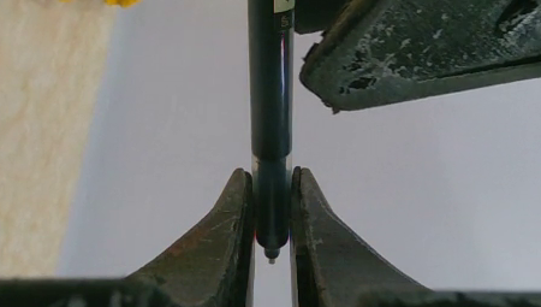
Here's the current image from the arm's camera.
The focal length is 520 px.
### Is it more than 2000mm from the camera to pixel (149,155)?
No.

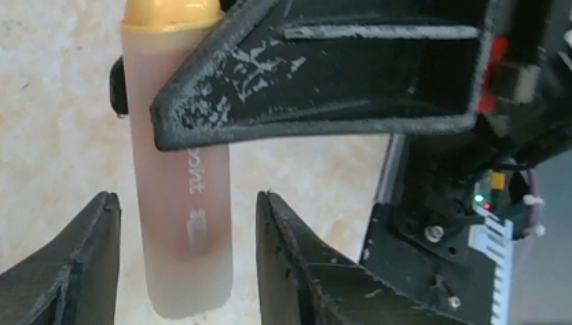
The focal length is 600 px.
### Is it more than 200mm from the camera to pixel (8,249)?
Yes.

